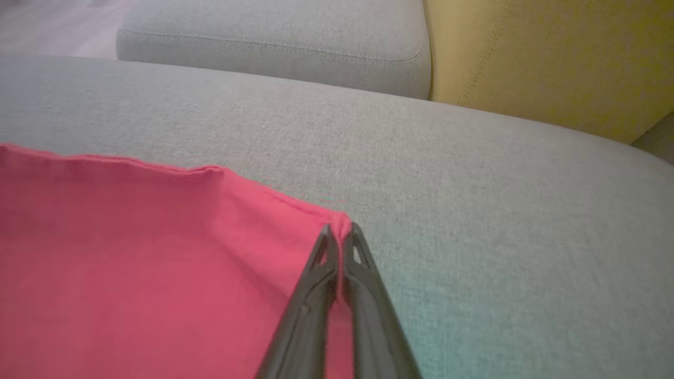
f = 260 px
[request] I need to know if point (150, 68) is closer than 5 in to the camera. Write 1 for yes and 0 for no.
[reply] 0
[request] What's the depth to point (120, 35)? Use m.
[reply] 0.417 m.
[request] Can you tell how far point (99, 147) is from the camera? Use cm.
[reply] 18.9 cm.
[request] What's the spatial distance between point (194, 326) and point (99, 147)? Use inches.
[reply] 6.5 in.
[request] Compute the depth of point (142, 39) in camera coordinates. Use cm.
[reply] 40.6 cm.
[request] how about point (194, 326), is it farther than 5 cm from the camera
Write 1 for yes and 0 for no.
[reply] 1
